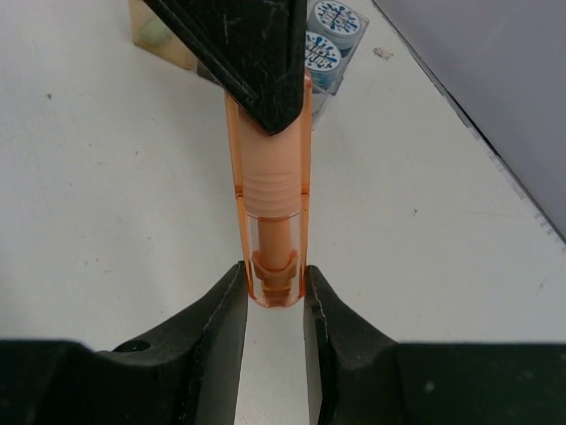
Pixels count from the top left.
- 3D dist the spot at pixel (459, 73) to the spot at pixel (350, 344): 61.9cm
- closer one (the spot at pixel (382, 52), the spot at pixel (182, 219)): the spot at pixel (182, 219)
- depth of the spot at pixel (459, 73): 59.1cm
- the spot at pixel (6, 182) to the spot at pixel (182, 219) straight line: 15.4cm
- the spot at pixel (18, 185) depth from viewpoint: 35.5cm
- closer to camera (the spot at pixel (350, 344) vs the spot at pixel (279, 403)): the spot at pixel (350, 344)
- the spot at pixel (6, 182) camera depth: 35.3cm
